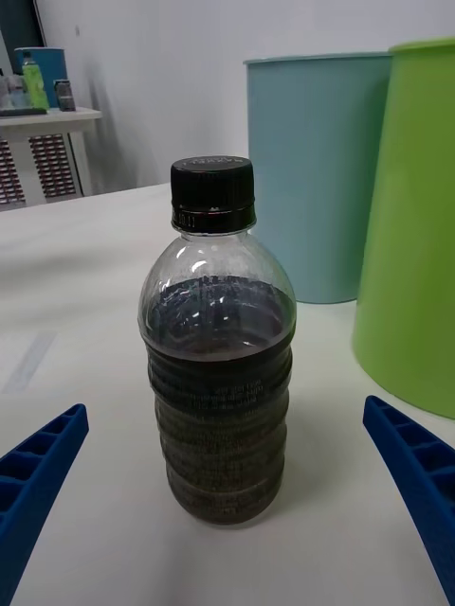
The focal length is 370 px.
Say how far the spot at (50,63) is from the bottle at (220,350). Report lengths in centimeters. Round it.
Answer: approx 189 centimeters
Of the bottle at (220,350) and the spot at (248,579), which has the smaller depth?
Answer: The bottle at (220,350), by the look of it.
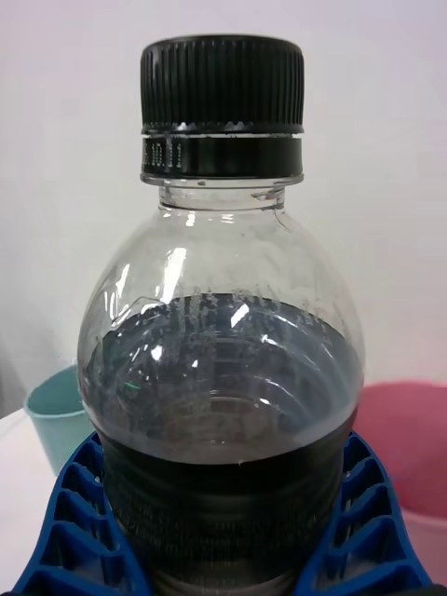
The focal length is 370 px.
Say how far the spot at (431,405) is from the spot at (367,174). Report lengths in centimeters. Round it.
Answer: approx 23 centimeters
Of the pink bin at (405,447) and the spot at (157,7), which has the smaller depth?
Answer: The pink bin at (405,447), by the look of it.
